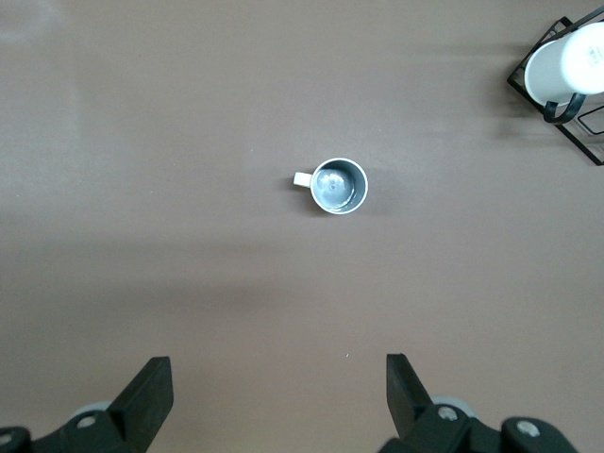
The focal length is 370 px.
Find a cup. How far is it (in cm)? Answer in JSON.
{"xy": [338, 181], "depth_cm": 59.7}
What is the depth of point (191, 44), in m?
0.595
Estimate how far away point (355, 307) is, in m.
0.642
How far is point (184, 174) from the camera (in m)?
0.616
